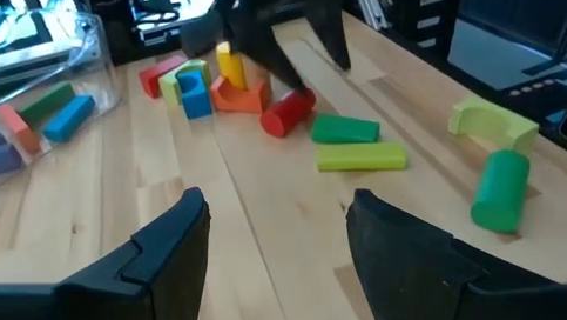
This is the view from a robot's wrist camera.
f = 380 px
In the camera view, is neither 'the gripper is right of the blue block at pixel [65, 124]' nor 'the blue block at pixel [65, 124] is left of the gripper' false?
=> Yes.
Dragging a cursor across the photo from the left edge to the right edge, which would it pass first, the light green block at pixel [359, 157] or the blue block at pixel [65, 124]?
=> The blue block.
